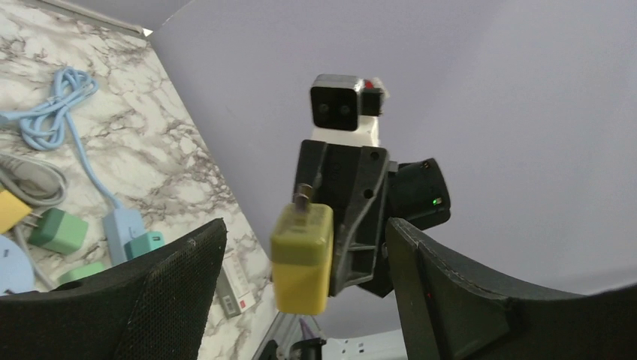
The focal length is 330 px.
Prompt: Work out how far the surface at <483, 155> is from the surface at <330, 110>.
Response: Approximately 553 mm.

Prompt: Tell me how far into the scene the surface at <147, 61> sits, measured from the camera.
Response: Approximately 724 mm.

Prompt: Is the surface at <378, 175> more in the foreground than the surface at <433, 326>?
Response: No.

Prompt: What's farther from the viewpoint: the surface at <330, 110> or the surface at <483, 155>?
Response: The surface at <483, 155>.

